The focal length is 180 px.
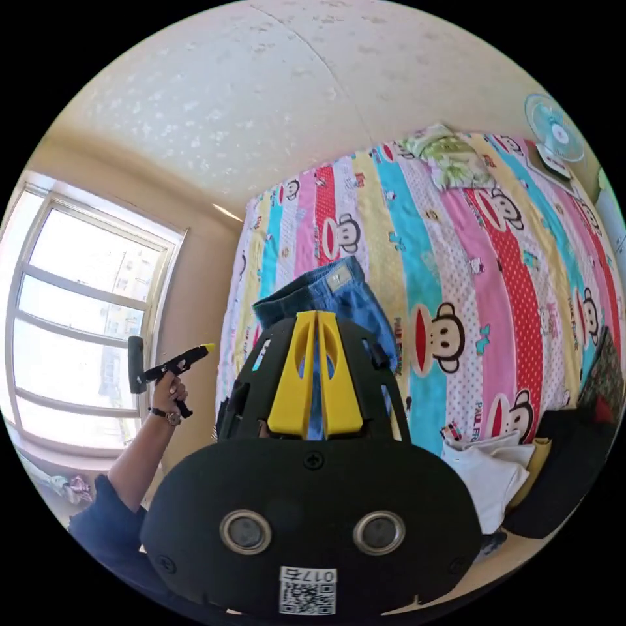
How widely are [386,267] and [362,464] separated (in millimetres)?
665

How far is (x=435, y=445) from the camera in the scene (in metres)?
0.41

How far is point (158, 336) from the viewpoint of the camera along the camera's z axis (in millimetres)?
1022

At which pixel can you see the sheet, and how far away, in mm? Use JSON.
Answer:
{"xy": [456, 261], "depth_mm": 481}

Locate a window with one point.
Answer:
[72,313]

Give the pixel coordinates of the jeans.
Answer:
[332, 297]

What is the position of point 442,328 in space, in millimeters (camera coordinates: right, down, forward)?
(413, 25, 482)

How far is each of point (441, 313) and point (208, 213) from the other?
1810 mm

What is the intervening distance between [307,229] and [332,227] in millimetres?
141

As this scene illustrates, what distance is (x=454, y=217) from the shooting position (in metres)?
0.49

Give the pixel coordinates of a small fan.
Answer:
(554, 127)

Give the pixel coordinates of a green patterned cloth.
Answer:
(450, 156)

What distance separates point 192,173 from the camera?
35.96 inches

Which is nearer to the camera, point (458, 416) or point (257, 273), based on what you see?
point (458, 416)

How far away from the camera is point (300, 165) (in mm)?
913

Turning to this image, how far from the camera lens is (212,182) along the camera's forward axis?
102.8 cm

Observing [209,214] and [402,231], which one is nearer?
[402,231]

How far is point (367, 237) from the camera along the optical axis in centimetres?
66.5

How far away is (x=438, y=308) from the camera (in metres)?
0.50

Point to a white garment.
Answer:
(489, 469)

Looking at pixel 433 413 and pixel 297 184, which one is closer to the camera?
pixel 433 413

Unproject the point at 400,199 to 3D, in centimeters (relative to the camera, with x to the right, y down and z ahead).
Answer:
(38.3, -50.7, 61.4)

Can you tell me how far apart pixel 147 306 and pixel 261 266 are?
3.288 ft
